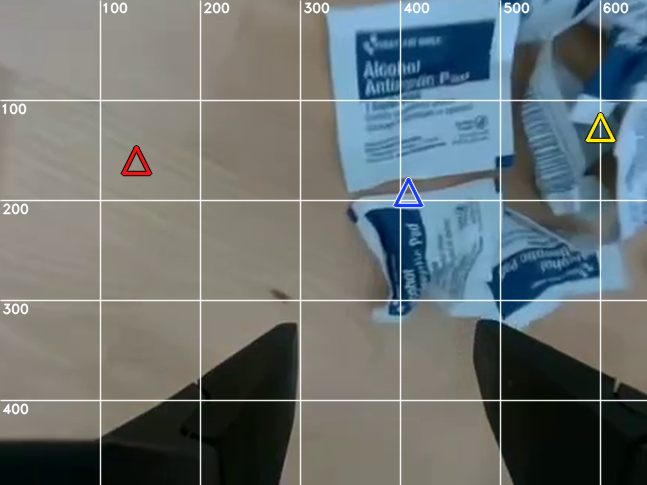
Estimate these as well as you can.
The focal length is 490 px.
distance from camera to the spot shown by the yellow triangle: 127 millimetres.
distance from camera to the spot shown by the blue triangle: 147 millimetres.
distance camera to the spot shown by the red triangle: 142 millimetres.
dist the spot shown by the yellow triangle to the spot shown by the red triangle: 128 millimetres.
